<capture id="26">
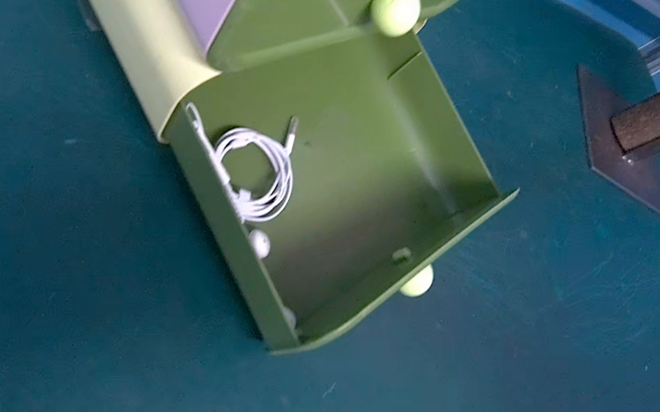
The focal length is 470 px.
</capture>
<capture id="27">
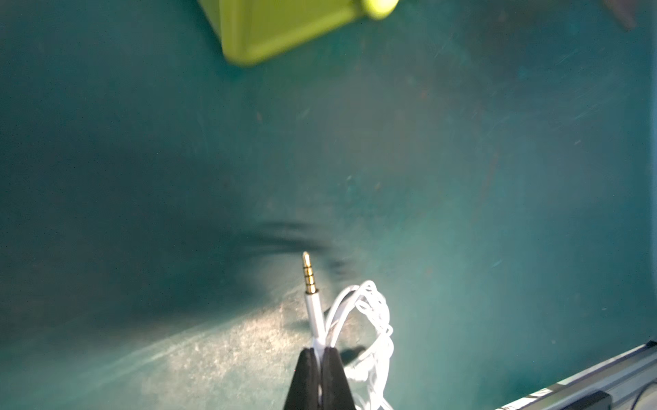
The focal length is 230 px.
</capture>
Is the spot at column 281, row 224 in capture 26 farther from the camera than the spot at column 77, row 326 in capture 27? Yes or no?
Yes

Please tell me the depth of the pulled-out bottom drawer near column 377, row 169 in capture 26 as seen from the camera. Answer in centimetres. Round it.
33 centimetres

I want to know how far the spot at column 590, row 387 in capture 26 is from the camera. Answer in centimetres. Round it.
40 centimetres

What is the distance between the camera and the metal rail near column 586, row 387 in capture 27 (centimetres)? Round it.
30 centimetres

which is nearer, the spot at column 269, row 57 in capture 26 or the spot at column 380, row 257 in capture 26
The spot at column 269, row 57 in capture 26

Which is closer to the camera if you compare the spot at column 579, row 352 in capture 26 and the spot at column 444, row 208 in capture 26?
The spot at column 444, row 208 in capture 26

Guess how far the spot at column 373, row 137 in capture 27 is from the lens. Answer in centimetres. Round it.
18 centimetres

